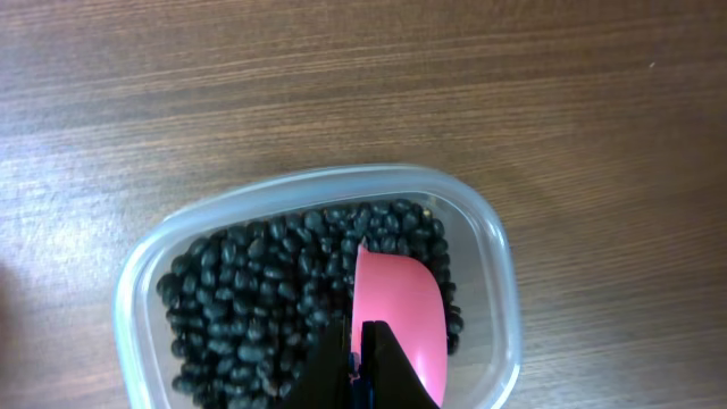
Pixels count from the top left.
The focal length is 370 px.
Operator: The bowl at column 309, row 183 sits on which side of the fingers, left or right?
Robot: left
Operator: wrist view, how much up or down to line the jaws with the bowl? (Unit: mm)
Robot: up by 17 millimetres
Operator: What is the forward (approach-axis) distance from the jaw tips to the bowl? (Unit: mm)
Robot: roughly 67 millimetres
